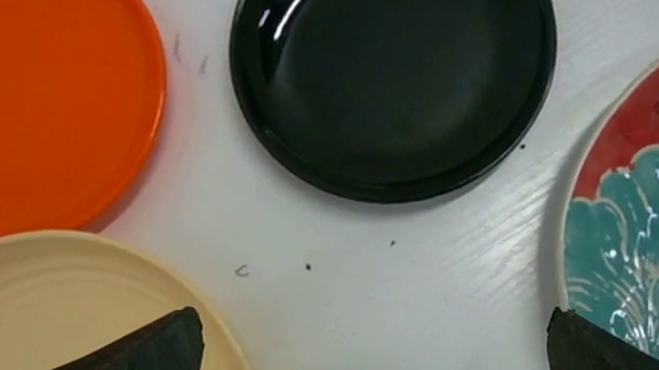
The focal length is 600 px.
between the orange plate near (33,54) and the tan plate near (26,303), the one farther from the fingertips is the orange plate.
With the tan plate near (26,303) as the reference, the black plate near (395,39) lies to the right in the picture.
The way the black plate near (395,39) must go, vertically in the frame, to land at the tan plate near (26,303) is down.
